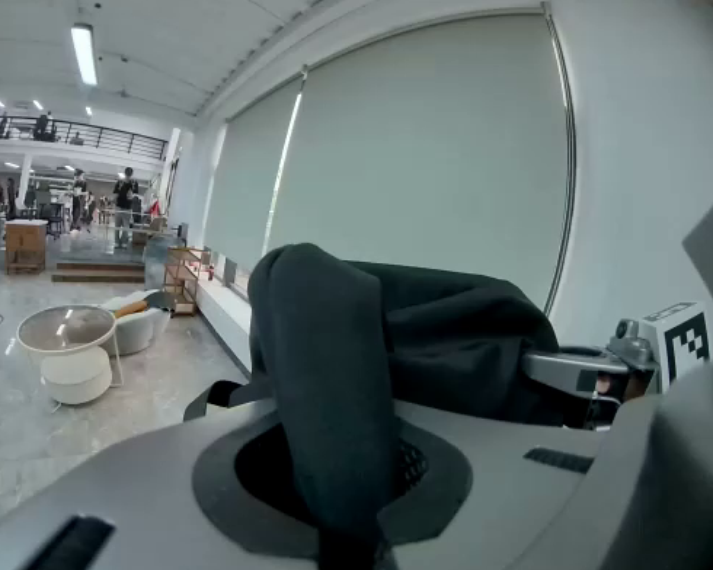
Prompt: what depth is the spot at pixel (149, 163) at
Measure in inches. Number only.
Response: 181.6

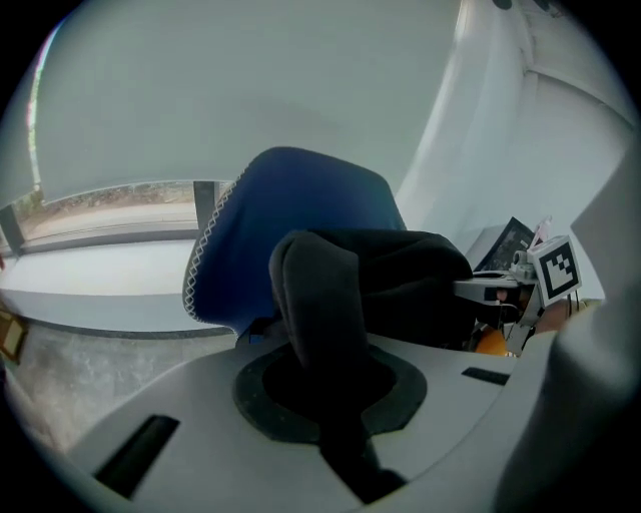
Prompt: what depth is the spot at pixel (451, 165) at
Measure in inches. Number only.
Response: 20.3

